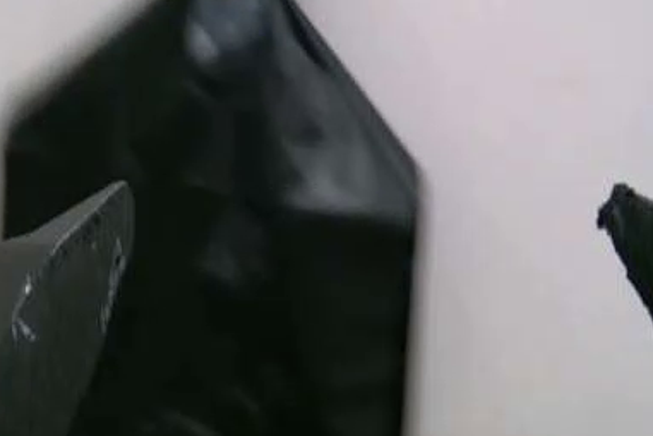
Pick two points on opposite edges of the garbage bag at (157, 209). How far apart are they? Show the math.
Actual size ≈ 29.7 cm
Endpoints: (3, 212), (416, 205)
Size in the image = √((416 − 3)² + (212 − 205)²) = 413 px
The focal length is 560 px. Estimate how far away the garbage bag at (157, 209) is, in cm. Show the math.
Depth = focal length × actual size ÷ size in the image = 560 × 29.7 ÷ 413 = 40.3 cm
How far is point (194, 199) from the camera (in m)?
0.384
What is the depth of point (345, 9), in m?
0.423
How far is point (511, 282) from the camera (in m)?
0.432
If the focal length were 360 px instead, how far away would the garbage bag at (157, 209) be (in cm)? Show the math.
Depth = focal length × actual size ÷ size in the image = 360 × 29.7 ÷ 413 = 25.9 cm
